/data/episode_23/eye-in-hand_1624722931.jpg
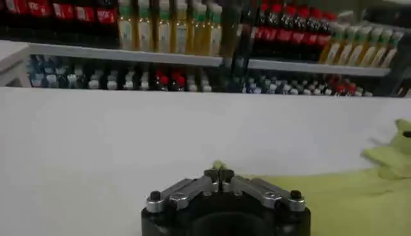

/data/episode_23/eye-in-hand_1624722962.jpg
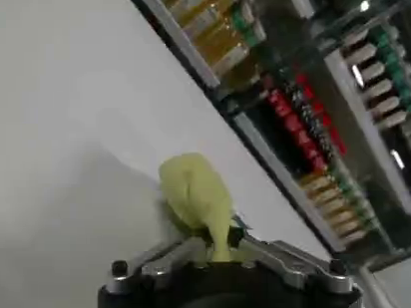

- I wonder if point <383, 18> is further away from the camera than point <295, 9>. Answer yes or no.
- No.
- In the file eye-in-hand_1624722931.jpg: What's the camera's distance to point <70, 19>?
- 772 mm.
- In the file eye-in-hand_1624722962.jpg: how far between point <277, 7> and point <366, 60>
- 391 mm.
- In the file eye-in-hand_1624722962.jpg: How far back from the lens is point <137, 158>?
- 281 mm.
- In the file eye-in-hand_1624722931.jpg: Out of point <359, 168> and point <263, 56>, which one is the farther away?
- Point <263, 56>.
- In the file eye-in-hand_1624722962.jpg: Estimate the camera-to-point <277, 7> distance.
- 1264 mm.
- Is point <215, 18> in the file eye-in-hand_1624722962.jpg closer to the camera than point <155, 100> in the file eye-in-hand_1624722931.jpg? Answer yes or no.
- No.
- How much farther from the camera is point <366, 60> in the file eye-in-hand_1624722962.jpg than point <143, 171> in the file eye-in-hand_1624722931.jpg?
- 869 mm.
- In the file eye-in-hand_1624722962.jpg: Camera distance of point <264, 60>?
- 1012 mm.
